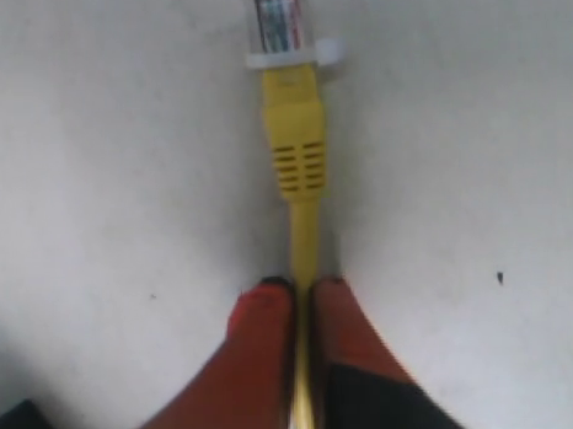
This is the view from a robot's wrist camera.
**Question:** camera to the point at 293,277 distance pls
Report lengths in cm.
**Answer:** 11.8 centimetres

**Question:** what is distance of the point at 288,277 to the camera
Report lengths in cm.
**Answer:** 12.6 centimetres

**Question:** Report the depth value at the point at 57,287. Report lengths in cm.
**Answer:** 13.2 centimetres

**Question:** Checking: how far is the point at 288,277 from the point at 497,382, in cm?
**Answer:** 4.8 centimetres

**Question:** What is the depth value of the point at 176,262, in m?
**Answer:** 0.128 metres

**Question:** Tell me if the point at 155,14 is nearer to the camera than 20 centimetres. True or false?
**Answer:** True

